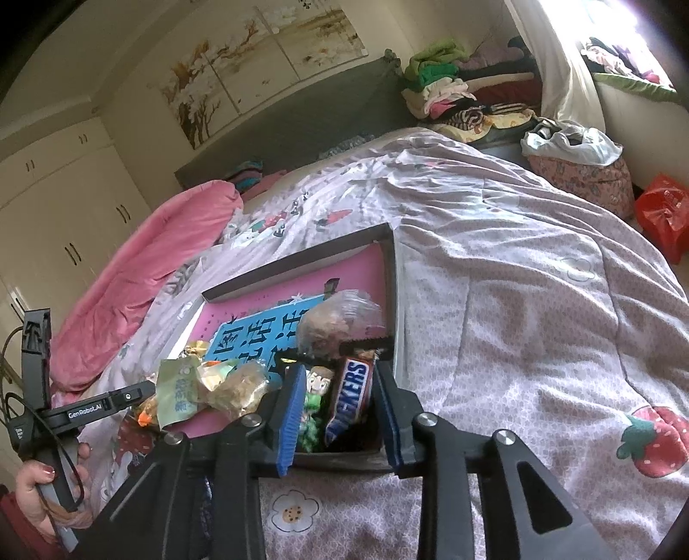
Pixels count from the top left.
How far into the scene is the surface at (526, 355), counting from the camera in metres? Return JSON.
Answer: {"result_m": 0.136}
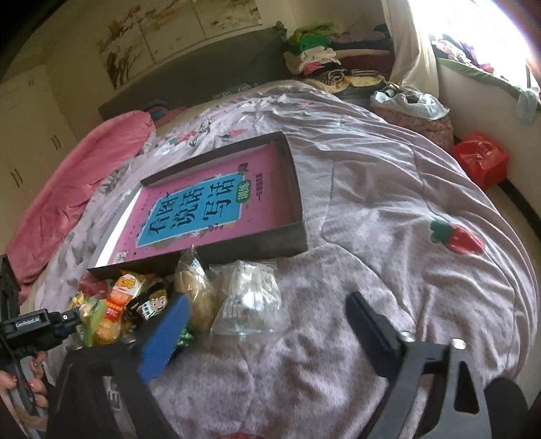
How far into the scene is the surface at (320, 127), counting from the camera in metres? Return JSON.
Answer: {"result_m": 0.354}
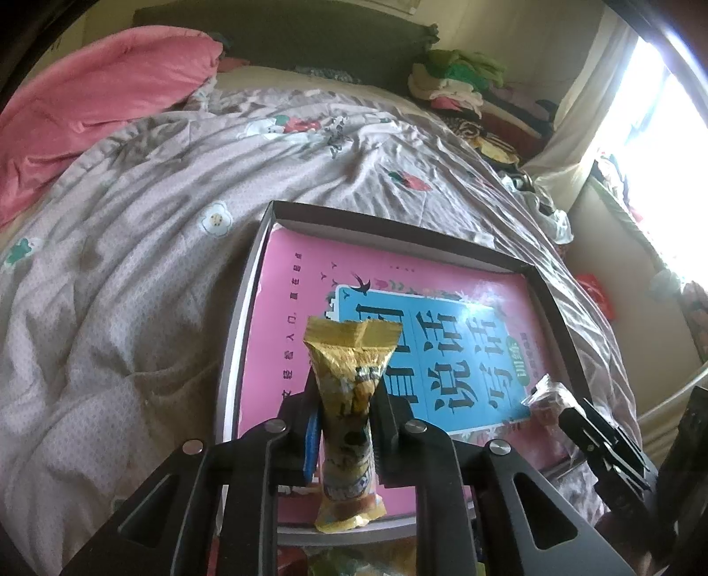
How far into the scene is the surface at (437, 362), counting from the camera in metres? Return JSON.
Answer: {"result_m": 0.191}
